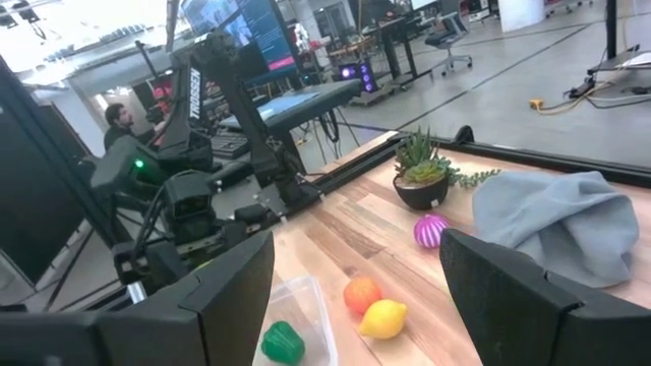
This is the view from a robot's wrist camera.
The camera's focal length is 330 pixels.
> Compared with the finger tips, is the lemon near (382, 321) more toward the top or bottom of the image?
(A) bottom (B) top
(A) bottom
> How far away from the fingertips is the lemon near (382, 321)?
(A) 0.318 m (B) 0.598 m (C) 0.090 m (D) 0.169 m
(A) 0.318 m
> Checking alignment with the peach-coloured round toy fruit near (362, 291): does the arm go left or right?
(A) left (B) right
(B) right
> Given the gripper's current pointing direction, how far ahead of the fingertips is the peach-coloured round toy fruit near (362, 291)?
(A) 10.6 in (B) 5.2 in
(A) 10.6 in
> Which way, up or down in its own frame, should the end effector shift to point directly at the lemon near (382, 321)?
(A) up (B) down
(B) down
